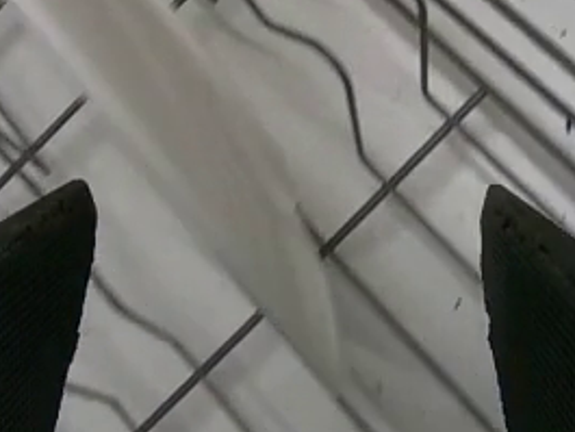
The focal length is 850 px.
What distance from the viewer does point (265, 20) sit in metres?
0.334

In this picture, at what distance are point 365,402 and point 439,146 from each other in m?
0.095

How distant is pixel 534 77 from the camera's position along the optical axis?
301 mm

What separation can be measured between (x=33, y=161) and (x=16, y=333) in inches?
10.16

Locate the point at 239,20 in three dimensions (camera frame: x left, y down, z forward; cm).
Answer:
(1.9, -7.9, 34.0)

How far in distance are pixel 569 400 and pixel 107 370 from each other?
10.46 inches

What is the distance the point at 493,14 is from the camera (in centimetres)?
30.7

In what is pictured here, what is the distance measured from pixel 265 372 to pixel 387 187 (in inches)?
3.19

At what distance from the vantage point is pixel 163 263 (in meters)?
0.338

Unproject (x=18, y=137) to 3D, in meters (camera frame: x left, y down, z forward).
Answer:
(0.114, -0.034, 0.364)

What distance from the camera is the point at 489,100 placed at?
1.003 ft

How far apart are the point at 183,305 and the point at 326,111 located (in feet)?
0.302

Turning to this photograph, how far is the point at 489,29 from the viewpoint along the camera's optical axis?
307 mm

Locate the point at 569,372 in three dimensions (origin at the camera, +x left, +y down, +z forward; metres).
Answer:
(-0.032, 0.017, 0.097)

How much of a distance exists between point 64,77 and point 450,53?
0.164 meters

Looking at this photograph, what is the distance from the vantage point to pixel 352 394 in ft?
1.020

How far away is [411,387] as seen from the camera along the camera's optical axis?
1.001ft

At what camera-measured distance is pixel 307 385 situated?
0.316 metres
